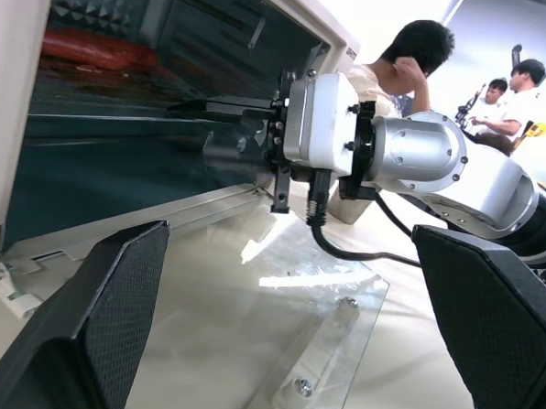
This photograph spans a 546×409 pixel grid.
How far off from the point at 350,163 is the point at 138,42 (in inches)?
12.30

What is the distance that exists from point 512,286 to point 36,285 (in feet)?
0.623

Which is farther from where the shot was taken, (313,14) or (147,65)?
(147,65)

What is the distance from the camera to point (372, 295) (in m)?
0.356

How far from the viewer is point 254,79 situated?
14.86 inches

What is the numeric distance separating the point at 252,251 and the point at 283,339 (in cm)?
9.2

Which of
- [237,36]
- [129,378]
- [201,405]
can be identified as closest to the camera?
[129,378]

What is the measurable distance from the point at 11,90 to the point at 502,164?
277 millimetres

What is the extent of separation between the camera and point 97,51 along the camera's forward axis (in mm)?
374

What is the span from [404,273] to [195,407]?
32.0cm

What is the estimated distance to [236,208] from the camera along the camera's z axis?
0.340 metres

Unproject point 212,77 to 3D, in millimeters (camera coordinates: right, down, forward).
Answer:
(-69, -144, 409)

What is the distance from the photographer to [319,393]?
222 millimetres

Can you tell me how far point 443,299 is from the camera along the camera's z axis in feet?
0.281

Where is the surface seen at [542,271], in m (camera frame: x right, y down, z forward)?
(0.211, 0.052, 0.282)

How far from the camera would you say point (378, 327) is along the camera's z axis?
1.028 feet

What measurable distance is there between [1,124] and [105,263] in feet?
0.319

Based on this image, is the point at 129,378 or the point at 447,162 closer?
the point at 129,378

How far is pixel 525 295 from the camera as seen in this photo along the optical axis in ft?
0.211

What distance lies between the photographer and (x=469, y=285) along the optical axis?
0.076 metres

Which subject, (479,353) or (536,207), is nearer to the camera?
(479,353)

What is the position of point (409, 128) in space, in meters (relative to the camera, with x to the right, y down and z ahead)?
(0.086, -0.048, 0.230)

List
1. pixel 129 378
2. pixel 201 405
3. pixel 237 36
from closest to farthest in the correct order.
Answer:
pixel 129 378 → pixel 201 405 → pixel 237 36
